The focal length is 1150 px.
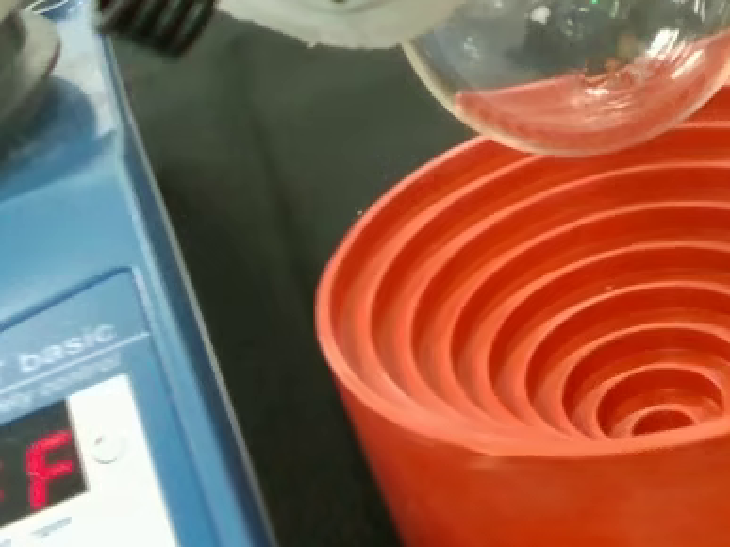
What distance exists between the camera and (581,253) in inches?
7.79

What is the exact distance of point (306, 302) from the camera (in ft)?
0.870

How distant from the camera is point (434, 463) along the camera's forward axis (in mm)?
141

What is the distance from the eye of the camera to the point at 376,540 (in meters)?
0.195

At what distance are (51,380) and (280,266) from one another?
0.118 metres

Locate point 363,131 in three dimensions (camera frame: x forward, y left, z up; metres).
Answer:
(0.336, 0.000, 0.041)

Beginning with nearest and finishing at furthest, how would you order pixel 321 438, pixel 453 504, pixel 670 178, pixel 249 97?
pixel 453 504
pixel 670 178
pixel 321 438
pixel 249 97

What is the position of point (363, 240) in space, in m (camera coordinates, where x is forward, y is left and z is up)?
(0.186, 0.000, 0.005)

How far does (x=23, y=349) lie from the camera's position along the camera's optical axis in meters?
0.172

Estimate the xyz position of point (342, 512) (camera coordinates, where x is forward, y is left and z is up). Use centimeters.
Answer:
(20.3, 0.4, -4.2)

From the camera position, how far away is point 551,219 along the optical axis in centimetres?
19.8

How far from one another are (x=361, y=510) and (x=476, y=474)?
69 millimetres

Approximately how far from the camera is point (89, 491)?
15.3 centimetres

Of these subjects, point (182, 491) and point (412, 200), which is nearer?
point (182, 491)

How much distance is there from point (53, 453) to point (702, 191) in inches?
4.37

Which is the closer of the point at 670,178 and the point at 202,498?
the point at 202,498

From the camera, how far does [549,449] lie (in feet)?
0.428

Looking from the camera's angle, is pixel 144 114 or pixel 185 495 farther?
pixel 144 114

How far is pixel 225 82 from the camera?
39.9cm

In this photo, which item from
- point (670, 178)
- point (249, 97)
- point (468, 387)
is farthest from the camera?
point (249, 97)

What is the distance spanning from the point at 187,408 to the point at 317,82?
23.2 cm

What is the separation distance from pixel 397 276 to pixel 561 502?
0.061 metres

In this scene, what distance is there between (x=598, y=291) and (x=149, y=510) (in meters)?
0.088
